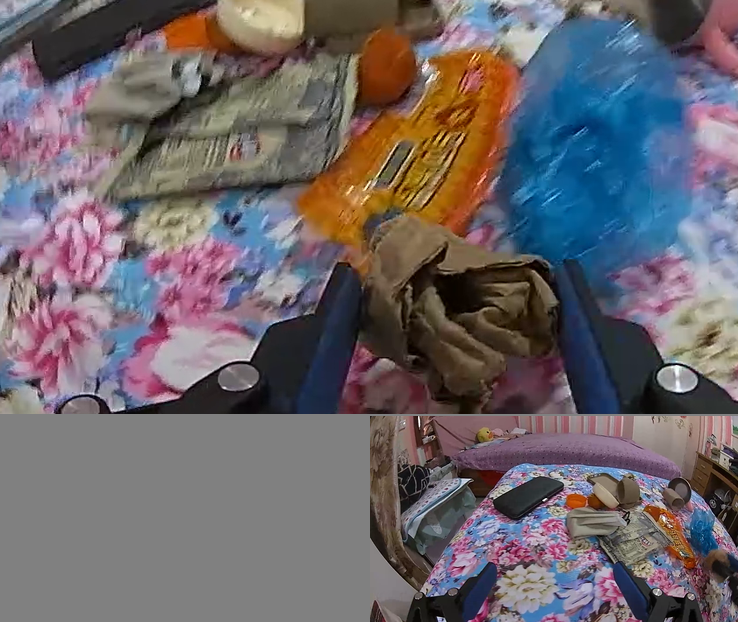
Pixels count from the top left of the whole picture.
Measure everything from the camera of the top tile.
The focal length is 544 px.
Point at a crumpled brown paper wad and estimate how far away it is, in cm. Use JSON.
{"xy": [461, 314], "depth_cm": 11.2}
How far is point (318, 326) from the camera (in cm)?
9.2
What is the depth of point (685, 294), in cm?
16.4
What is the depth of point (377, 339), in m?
0.11
